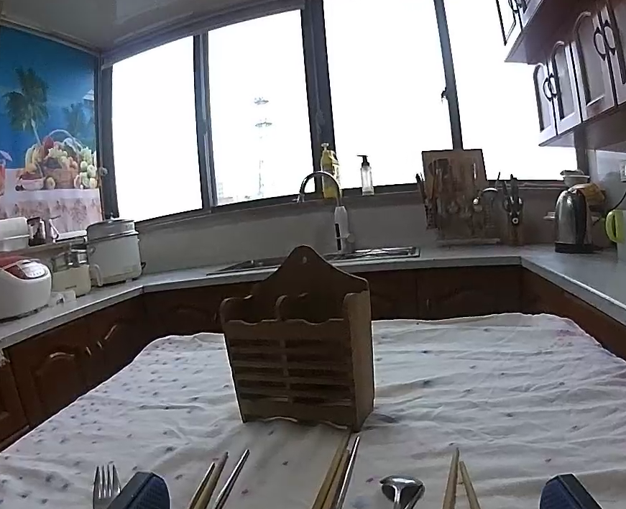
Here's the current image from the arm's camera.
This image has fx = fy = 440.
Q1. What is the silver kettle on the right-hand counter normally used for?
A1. Boiling water

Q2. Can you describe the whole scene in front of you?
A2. I'm looking at a kitchen with a table covered by a pale, patterned cloth, on which a brown slatted holder stands behind a fork, a spoon and several thin sticks. Behind it, counters with dark wooden cabinets run around the room, with a sink and tap under wide, bright windows. Appliances sit on the counters at the left and right, and a colourful picture of fruit and palm trees covers the left wall.

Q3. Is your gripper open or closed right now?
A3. Open

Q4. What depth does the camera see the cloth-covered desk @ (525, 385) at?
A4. About 46 cm.

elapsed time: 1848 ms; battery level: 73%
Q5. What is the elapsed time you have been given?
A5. The elapsed time is 1848 ms.

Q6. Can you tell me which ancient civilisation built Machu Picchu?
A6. Machu Picchu was built by the Inca civilisation.

